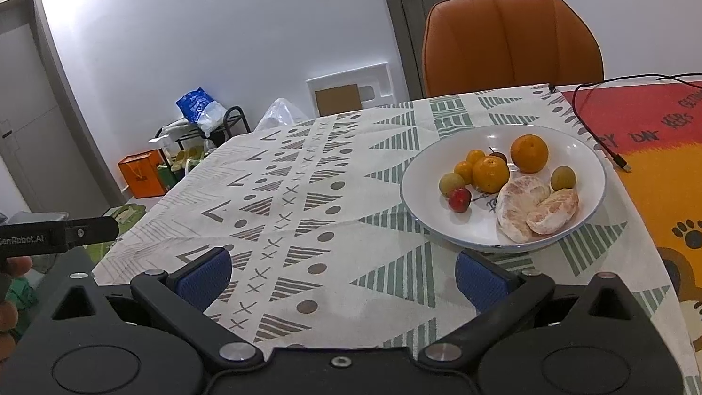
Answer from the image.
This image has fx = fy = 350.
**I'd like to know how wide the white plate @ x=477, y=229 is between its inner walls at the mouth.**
19.2 cm.

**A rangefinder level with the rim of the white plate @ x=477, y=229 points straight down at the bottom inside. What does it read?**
3.3 cm.

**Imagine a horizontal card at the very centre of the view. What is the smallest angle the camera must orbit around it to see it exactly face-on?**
57 deg.

